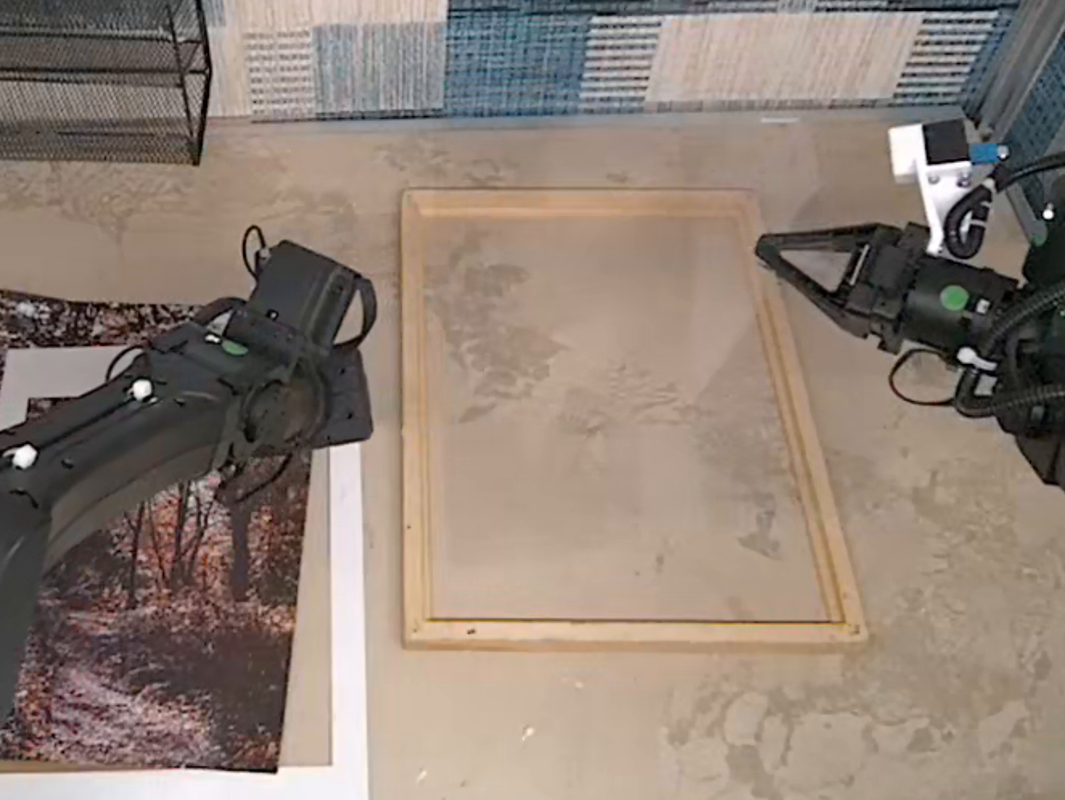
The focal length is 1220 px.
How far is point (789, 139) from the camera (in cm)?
123.7
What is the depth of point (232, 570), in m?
0.931
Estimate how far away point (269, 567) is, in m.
0.932
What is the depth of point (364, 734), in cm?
85.8
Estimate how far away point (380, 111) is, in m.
1.262
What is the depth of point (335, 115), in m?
1.267
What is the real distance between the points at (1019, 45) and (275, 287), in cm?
84.9
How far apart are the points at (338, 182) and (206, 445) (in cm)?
57.1
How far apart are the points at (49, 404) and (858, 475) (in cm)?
66.6
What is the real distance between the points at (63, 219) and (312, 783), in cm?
57.0
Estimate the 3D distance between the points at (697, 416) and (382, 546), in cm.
28.7
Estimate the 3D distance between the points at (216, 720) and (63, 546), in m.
0.360
